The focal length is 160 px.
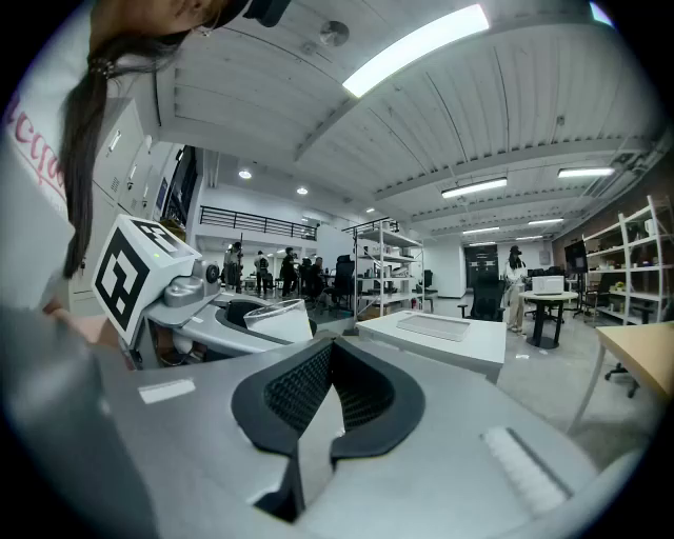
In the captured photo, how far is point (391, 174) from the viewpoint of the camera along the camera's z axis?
200.3 centimetres

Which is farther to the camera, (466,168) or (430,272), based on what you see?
(430,272)

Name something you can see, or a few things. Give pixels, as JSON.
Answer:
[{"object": "cup", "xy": [282, 318]}]

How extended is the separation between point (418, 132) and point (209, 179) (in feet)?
20.181

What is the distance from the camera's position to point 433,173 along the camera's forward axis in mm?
1792

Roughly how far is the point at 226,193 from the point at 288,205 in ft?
7.954

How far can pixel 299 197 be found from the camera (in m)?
5.814

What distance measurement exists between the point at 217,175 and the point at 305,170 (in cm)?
458.2

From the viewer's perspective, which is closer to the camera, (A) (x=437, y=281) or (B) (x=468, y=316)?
(B) (x=468, y=316)

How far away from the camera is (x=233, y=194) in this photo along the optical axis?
4910mm

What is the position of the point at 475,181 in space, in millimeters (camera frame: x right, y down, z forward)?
(2018, -1245, 1739)

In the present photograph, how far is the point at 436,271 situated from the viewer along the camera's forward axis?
497.8 centimetres

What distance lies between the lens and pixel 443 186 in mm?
2143

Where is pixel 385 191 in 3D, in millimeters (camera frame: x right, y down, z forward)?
(771, -1218, 2384)

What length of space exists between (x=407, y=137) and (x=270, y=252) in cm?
626.9

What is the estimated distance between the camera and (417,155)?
61.44 inches

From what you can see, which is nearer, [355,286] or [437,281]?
[355,286]

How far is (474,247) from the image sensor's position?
14.646ft
